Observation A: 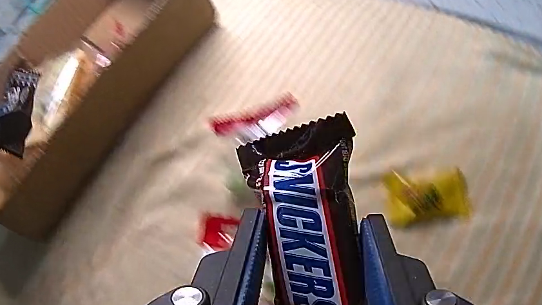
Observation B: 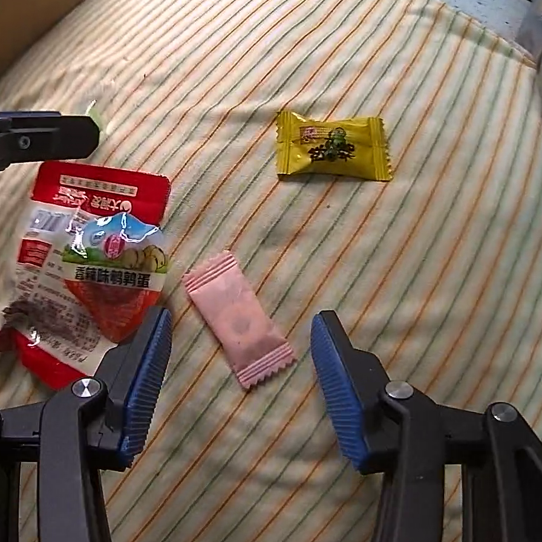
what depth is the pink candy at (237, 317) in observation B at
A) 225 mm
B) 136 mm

B

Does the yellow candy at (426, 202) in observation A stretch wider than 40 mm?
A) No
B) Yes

A

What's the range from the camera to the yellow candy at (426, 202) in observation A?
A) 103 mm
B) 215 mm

B

